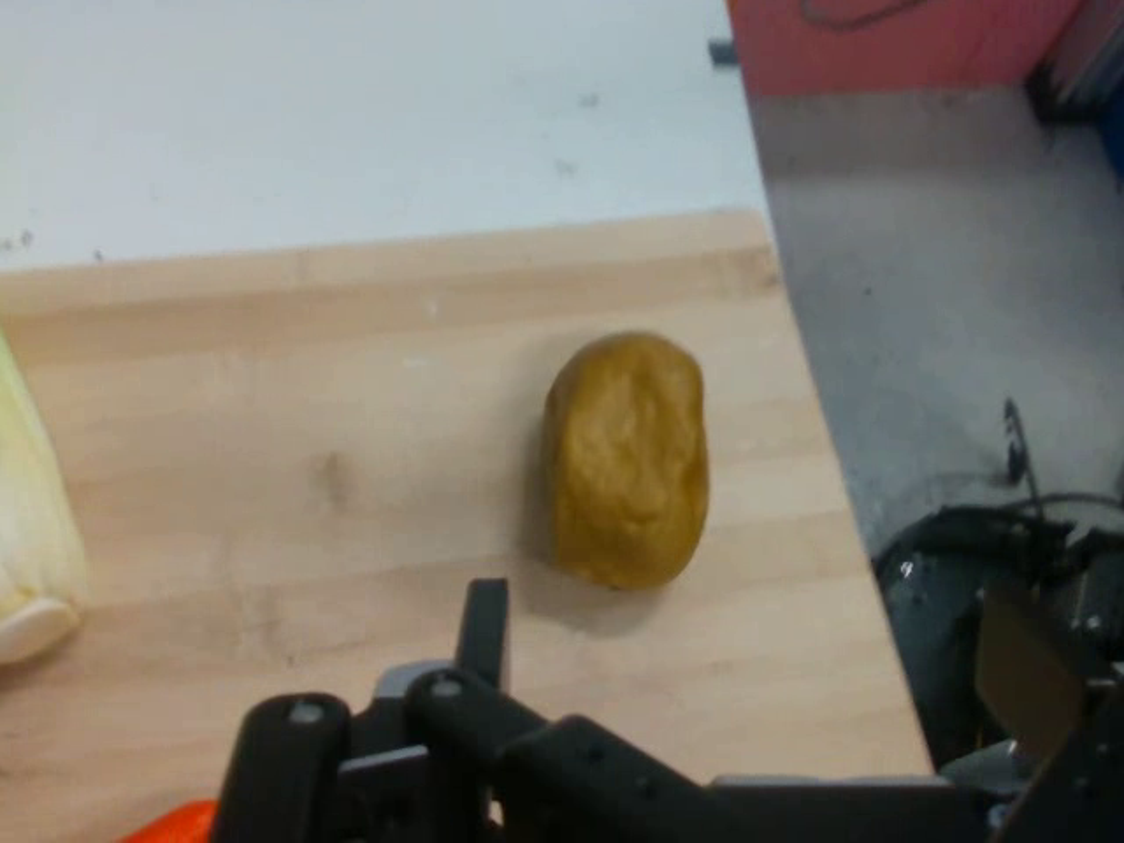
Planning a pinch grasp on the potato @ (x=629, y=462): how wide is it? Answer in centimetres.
5.7 centimetres

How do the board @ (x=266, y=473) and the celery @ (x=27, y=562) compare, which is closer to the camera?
The celery

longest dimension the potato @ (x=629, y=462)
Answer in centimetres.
9.1 centimetres

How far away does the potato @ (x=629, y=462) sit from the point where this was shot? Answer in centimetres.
35.2 centimetres

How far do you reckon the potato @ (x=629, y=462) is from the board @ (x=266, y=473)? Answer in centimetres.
13.4 centimetres

